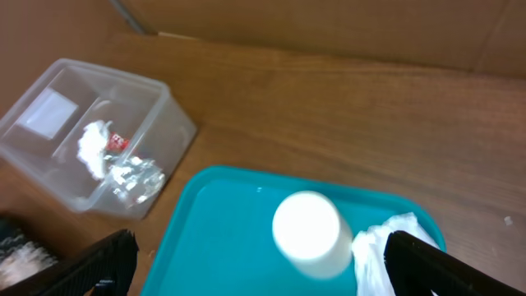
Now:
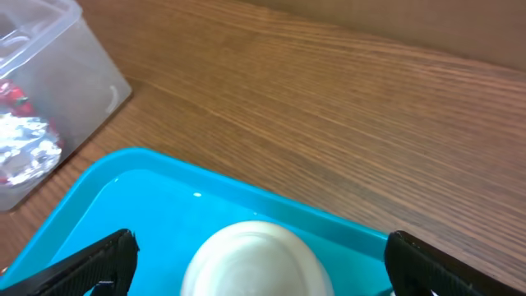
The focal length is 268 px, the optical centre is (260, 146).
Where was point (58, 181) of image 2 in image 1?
[167, 195]
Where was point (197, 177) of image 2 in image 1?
[257, 178]
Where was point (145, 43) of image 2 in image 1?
[195, 92]
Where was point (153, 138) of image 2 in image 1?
[220, 158]
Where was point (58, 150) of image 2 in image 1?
[162, 176]
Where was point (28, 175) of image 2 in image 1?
[148, 194]
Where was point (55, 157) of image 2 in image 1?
[161, 180]
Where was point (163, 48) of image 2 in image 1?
[210, 93]
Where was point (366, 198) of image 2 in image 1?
[366, 174]
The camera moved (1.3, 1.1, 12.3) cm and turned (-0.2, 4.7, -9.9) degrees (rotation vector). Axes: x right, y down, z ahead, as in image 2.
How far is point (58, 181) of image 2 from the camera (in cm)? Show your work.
In image 1: (167, 195)
Lens distortion: small
Without the rotation = (167, 195) rotated by (0.2, -4.7, 9.9) degrees = (134, 176)
Shift in x = 134 - 58 = 76 px
Pixels from centre = 134 - 260 = -126 px
Depth = (focal length * move right - pixels from centre * move ahead) / shift = (268 * 1.3 - (-126) * 12.3) / 76 = (348.4 - (-1549.8)) / 76 = 1898.2 / 76 = 25.0 cm
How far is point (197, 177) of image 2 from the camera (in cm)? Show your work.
In image 1: (257, 178)
Lens distortion: small
Without the rotation = (257, 178) rotated by (0.2, -4.7, 9.9) degrees = (230, 174)
Shift in x = 230 - 197 = 33 px
Pixels from centre = 230 - 260 = -30 px
Depth = (focal length * move right - pixels from centre * move ahead) / shift = (268 * 1.3 - (-30) * 12.3) / 33 = (348.4 - (-369)) / 33 = 717.4 / 33 = 21.7 cm
